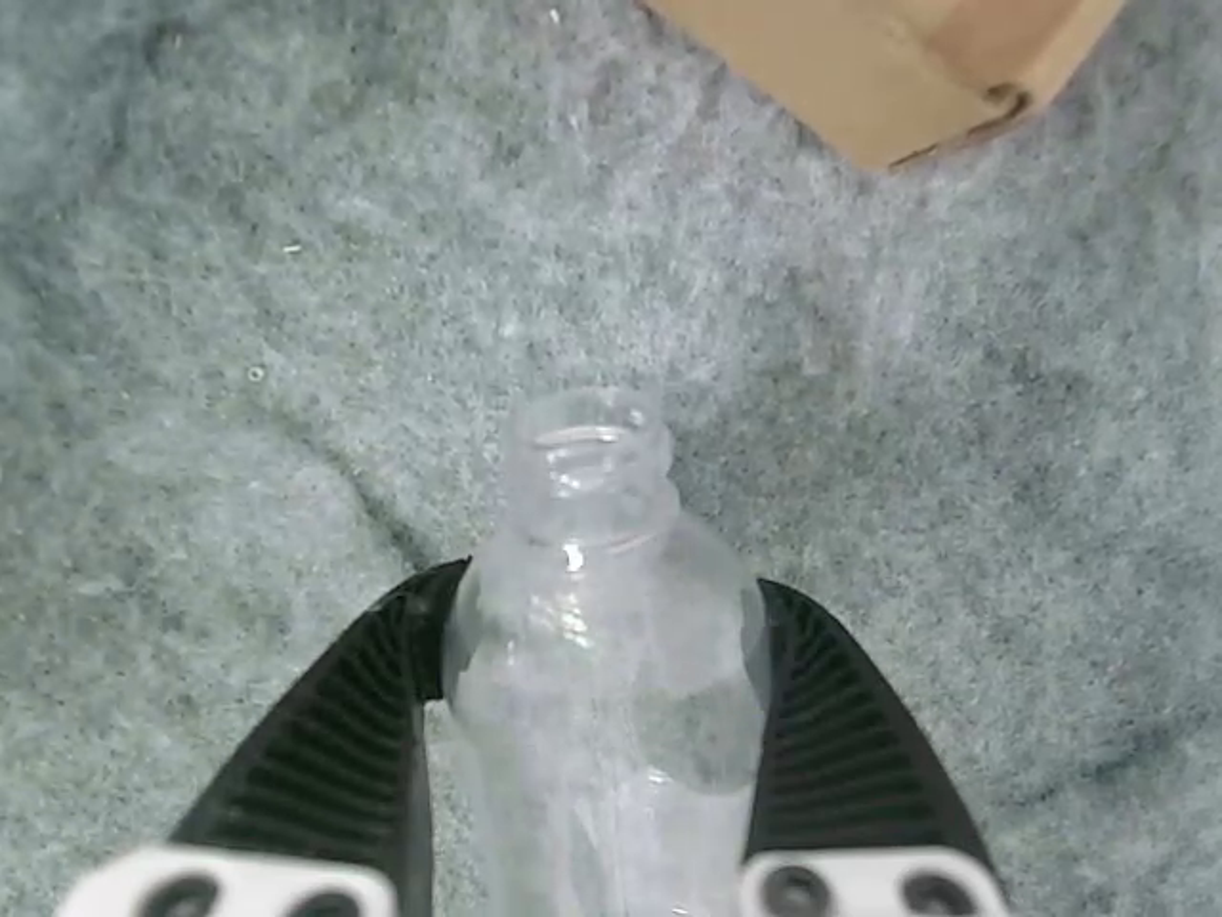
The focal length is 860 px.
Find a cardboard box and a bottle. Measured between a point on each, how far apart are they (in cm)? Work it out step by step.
Cardboard box: at (898, 81), depth ~ 11.7 cm
Bottle: at (604, 673), depth ~ 11.6 cm
Offset across the image ~ 8.9 cm
Depth offset = 11.7 - 11.6 = 0.1 cm
Straight-line distance = sqrt(offset across the image**2 + depth offset**2) = sqrt(8.9**2 + 0.1**2) = 8.9 cm
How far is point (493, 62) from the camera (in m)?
0.152
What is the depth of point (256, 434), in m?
0.162
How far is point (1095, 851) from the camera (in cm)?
18.8
